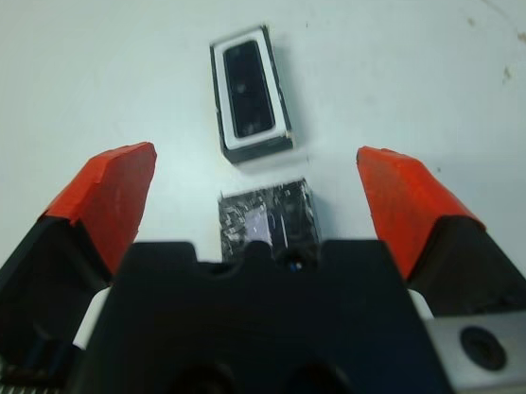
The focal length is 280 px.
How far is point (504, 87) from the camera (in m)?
0.182
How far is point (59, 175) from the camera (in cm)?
31.1
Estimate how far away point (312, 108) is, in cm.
22.7
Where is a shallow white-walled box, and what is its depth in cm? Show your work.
Pixel: (251, 106)
Endpoints: (216, 102), (279, 87)
Apparent size = sqrt((279 - 216)**2 + (102 - 87)**2) = 65 px
Physical size ~ 5.1 cm
Depth = focal length * physical size / apparent size = 280 * 5.1 / 65 = 22.0 cm
